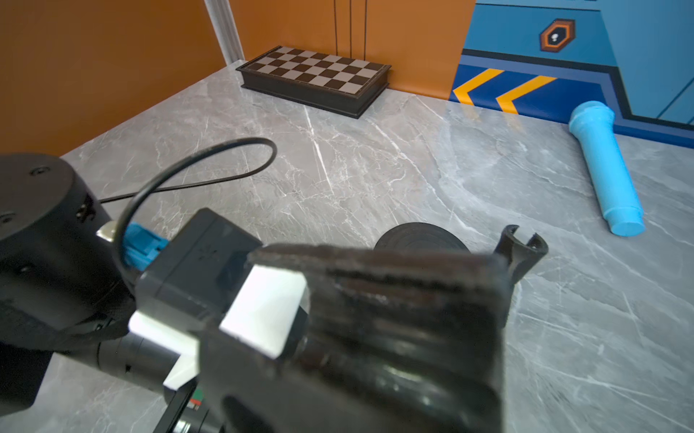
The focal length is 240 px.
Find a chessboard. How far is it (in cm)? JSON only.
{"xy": [329, 82], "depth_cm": 48.7}
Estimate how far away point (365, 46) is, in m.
0.540
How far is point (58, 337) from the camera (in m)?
0.131
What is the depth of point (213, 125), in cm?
47.8
